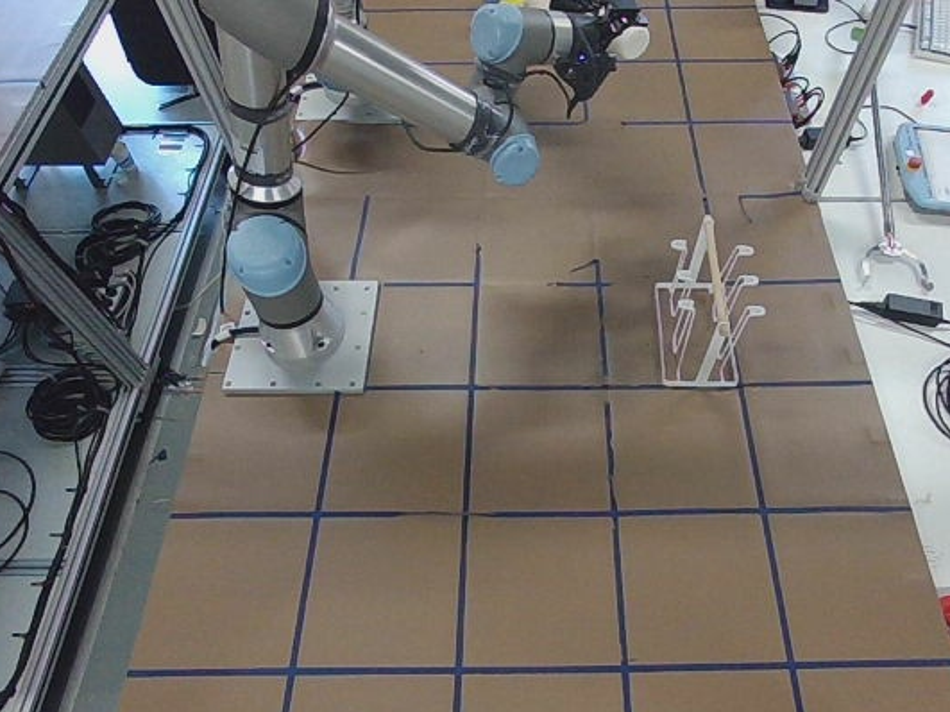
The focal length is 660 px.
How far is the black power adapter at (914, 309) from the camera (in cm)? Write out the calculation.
True size: about 11.8 cm
Edges: (885, 306), (944, 312)
Apparent size = sqrt((944 - 885)^2 + (312 - 306)^2) = 59 px
Depth = focal length * true size / apparent size = 660 * 11.8 / 59 = 132.0 cm
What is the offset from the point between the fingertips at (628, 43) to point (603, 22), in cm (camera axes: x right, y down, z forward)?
-5.3, 1.6, -8.9
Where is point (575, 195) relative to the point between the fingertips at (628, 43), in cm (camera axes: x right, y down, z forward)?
-7.7, 17.4, 26.8
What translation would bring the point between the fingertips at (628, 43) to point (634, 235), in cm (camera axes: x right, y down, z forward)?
4.1, 27.5, 20.9
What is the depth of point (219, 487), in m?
1.088
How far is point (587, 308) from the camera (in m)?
1.266
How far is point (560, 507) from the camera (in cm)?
106.4
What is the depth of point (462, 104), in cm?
90.3
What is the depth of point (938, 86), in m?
1.709
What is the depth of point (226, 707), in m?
0.924
